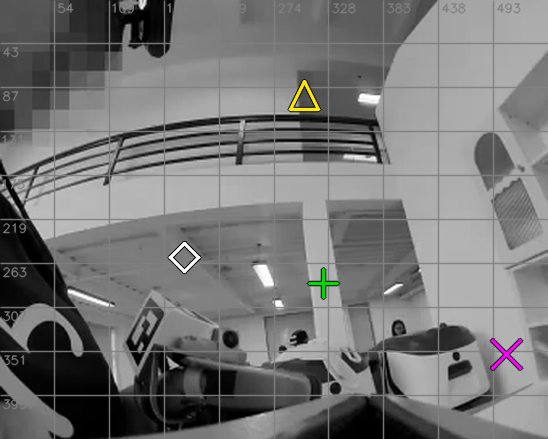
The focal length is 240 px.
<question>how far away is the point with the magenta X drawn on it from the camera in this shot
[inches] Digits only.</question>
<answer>30.4</answer>
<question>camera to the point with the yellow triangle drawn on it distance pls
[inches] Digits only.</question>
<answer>153.0</answer>
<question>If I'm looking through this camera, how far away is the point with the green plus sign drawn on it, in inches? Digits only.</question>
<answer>72.3</answer>
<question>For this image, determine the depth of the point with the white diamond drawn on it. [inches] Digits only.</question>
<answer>131.5</answer>
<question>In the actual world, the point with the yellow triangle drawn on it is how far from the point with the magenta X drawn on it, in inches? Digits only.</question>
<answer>165.5</answer>
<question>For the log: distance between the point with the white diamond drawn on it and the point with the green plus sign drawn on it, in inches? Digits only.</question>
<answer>85.1</answer>
